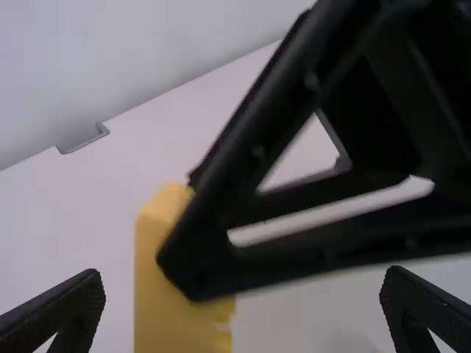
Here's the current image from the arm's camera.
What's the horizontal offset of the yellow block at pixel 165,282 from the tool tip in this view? 1.7 centimeters to the left.
